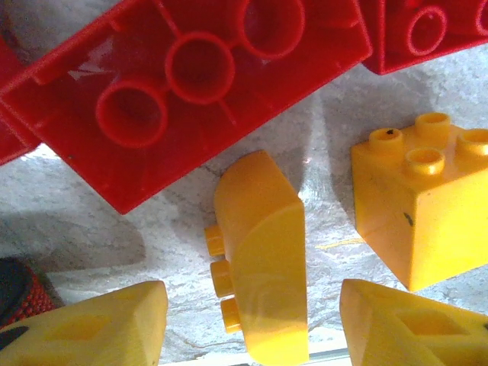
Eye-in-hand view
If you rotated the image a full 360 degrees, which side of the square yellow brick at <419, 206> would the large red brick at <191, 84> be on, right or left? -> Left
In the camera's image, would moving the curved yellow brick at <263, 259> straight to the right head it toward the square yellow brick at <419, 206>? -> Yes
